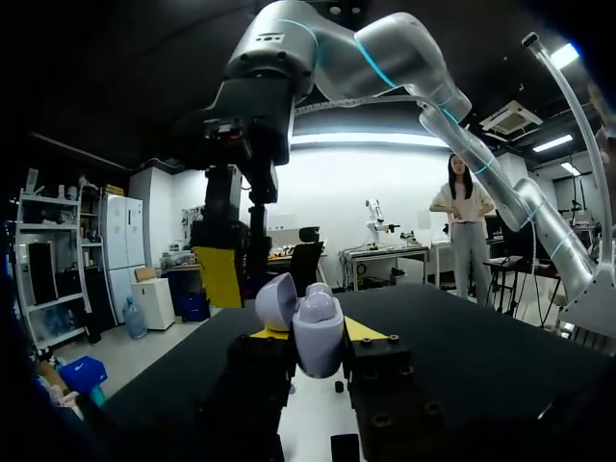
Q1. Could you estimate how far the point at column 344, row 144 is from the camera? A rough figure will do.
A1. That's 3.2 m.

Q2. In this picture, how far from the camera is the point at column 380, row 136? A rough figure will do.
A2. Roughly 2.8 m.

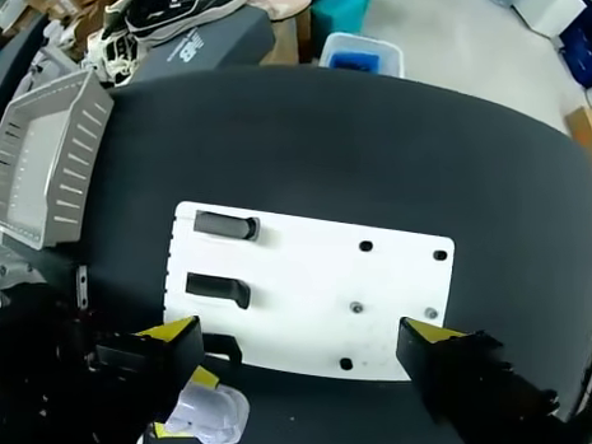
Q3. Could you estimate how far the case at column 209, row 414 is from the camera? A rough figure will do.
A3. That's 0.1 m.

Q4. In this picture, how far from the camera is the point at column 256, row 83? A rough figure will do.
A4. Roughly 0.3 m.

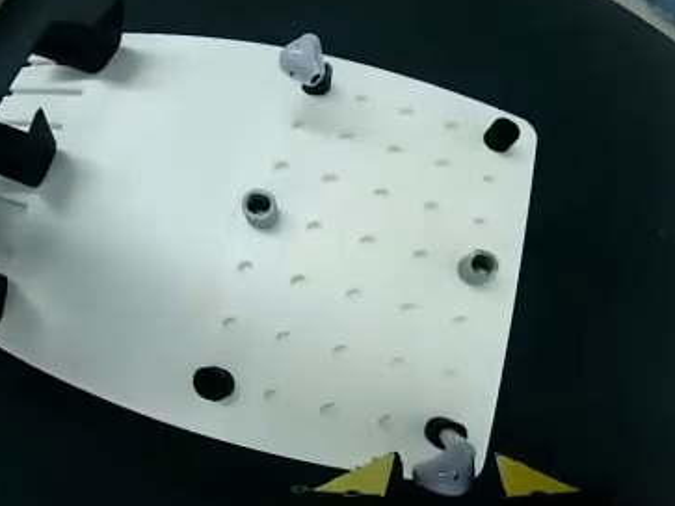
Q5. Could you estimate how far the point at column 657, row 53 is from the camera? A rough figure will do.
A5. That's 0.2 m.

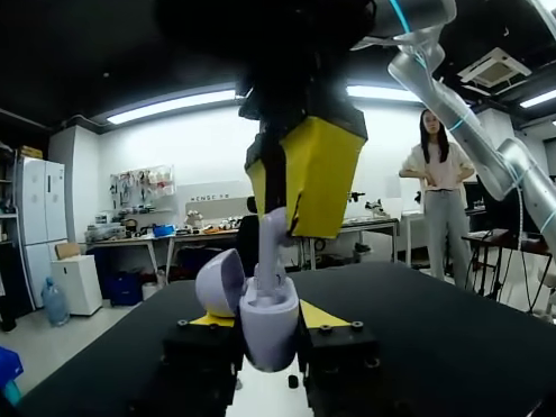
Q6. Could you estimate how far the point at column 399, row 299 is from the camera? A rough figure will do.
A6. That's 0.4 m.

